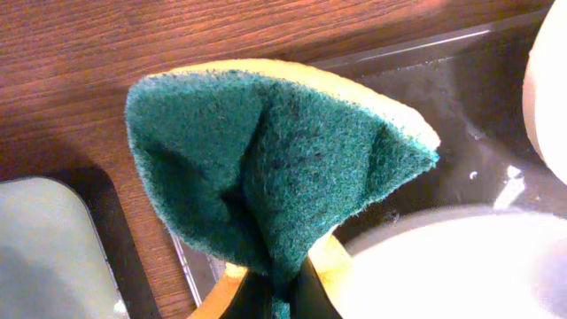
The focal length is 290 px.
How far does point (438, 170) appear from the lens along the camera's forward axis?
0.672 ft

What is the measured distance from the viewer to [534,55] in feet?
0.525

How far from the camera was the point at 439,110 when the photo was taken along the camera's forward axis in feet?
0.637

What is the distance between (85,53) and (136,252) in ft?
0.457

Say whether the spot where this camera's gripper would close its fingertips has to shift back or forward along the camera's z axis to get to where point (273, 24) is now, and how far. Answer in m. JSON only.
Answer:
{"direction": "forward", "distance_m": 0.082}

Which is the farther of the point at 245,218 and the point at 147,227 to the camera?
the point at 147,227

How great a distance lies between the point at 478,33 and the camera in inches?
7.12

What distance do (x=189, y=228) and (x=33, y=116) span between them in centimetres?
18.1

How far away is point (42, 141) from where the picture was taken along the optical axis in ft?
0.621

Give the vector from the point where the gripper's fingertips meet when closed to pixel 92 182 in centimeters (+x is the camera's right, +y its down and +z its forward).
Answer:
(-11.7, -2.0, 8.1)

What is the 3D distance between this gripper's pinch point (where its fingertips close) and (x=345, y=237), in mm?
129

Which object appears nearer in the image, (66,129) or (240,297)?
(240,297)

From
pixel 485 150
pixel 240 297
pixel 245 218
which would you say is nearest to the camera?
pixel 240 297

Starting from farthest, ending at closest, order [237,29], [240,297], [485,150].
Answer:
[485,150]
[237,29]
[240,297]

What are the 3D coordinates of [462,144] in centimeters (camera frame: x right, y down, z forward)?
(12.6, -1.1, 20.1)

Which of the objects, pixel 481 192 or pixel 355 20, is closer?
pixel 355 20

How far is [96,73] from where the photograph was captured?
0.594 feet

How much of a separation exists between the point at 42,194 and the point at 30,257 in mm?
52

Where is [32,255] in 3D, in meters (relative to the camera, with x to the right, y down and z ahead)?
(-0.184, 0.070, 0.208)

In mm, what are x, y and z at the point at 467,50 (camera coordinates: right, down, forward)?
(118, -71, 184)

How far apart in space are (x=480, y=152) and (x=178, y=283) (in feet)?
0.799

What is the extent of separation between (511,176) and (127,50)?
278 mm

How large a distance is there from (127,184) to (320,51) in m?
0.158

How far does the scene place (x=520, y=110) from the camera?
19.6cm

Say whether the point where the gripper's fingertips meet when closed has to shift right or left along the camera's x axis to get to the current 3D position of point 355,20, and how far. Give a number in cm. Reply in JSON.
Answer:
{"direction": "right", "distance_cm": 4.5}

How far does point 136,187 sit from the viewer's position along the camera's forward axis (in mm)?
199

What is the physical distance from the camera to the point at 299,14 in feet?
0.579
